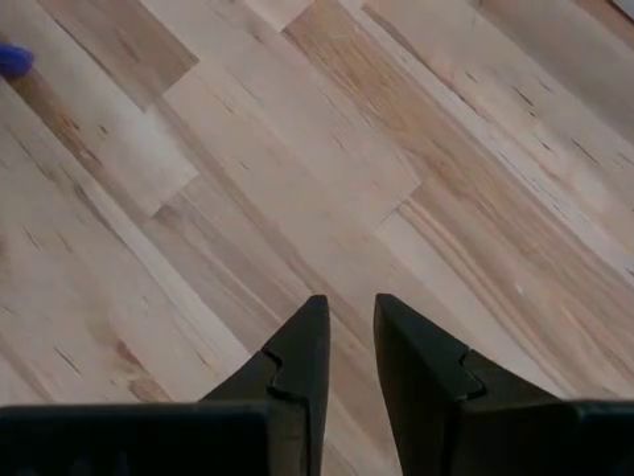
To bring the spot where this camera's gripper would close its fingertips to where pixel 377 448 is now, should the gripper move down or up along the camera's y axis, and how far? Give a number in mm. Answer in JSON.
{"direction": "down", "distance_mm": 83}

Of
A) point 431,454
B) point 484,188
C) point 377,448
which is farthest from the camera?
point 484,188

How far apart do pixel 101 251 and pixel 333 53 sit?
6.57 inches

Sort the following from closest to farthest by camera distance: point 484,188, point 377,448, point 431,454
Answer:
1. point 431,454
2. point 377,448
3. point 484,188

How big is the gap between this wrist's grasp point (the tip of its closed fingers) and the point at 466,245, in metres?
0.132

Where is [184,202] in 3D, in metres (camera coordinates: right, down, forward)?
(-0.071, -0.019, 0.228)

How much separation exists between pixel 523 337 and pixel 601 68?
0.155 meters

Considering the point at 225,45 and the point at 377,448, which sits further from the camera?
the point at 225,45

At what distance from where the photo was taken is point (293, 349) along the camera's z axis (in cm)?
7.5

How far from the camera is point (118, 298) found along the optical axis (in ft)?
0.722

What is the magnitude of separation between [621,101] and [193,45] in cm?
23.9

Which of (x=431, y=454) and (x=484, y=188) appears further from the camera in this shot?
(x=484, y=188)

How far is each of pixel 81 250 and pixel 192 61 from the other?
12.1cm

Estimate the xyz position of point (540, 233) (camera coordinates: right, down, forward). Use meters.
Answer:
(0.116, -0.002, 0.221)

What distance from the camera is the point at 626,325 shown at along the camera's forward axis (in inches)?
8.38

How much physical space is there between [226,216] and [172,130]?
2.29 inches

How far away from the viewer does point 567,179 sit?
226 mm

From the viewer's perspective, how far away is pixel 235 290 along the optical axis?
220 mm

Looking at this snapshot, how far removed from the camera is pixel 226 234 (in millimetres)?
225

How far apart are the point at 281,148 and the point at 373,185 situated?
5.3 centimetres

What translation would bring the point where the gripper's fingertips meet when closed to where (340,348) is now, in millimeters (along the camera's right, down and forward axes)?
(2, 36, 104)

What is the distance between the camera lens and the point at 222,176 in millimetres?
230

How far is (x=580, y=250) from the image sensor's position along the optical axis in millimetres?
219

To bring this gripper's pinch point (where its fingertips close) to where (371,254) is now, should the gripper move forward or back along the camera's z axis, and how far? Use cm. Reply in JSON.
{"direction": "forward", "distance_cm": 11.2}

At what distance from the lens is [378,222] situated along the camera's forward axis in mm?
224

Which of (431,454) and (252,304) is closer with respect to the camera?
(431,454)

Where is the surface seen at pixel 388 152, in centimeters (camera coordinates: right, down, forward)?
(3.8, -4.6, 23.0)
